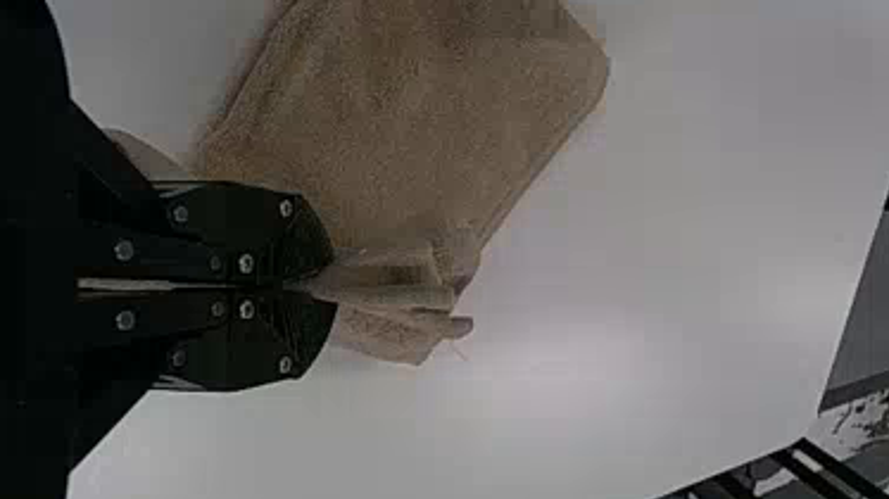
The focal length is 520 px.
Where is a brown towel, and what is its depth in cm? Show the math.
Location: (407, 103)
Edge pixels: (255, 60), (509, 205)
Apparent size = sqrt((509 - 255)^2 + (205 - 60)^2) = 292 px
Physical size ≈ 16.8 cm
Depth = focal length * physical size / apparent size = 520 * 16.8 / 292 = 29.9 cm
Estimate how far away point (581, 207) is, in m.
0.385
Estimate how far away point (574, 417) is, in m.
0.467
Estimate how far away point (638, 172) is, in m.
0.395
